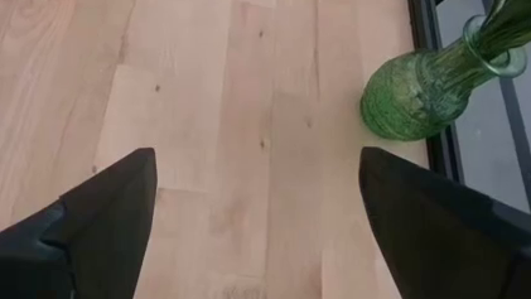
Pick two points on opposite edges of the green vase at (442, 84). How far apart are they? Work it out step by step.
Physical span ~ 6.1 cm
Edge pixels: (418, 50), (462, 112)
Span in pixels = sqrt((462 - 418)**2 + (112 - 50)**2) = 76 px
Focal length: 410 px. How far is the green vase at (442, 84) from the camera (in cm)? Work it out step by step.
Depth = focal length * physical span / span in pixels = 410 * 6.1 / 76 = 32.9 cm
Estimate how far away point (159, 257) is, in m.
0.292
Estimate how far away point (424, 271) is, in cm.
7.7
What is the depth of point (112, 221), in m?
0.075
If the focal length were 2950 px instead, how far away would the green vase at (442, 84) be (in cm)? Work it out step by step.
Depth = focal length * physical span / span in pixels = 2950 * 6.1 / 76 = 236.8 cm
